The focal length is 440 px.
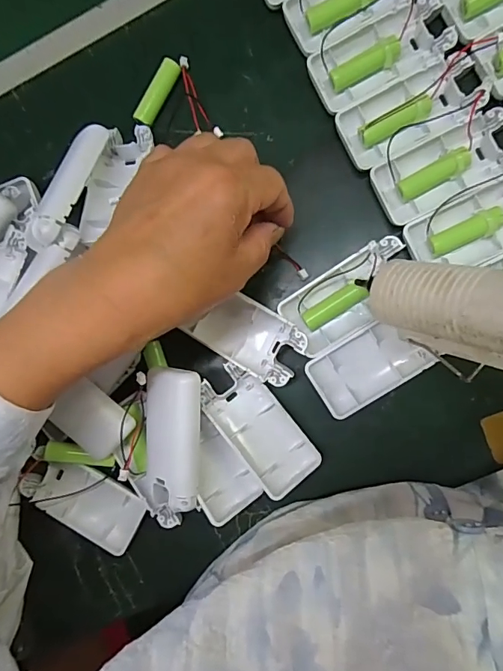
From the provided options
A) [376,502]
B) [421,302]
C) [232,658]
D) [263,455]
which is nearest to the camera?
[232,658]

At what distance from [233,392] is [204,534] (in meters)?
0.12

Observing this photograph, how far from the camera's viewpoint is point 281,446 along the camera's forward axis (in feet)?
1.03

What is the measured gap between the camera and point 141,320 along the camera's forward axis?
0.665 ft

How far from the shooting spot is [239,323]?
1.043 ft

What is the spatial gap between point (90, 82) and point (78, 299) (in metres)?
0.23

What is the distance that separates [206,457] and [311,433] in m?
0.08

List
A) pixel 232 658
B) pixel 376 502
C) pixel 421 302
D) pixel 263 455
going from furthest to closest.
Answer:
pixel 263 455, pixel 376 502, pixel 421 302, pixel 232 658

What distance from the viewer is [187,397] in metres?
0.28

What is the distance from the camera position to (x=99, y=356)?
0.665 ft

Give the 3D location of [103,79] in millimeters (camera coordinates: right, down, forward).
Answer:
(-114, -197, 338)

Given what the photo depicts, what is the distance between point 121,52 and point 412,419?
34.8 centimetres

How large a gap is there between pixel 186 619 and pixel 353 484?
0.513 ft

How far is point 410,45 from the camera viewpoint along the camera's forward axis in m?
0.31

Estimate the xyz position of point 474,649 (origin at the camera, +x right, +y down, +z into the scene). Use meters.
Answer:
(0.079, 0.111, 0.155)

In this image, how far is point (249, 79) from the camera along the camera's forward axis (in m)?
0.32

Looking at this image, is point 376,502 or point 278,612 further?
point 376,502

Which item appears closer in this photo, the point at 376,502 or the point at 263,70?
the point at 376,502

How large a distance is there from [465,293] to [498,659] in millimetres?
147

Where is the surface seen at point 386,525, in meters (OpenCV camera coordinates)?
(0.065, 0.091, 0.209)

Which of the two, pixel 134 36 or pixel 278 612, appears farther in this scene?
pixel 134 36

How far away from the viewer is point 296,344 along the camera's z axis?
291 millimetres

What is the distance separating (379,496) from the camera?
0.933ft
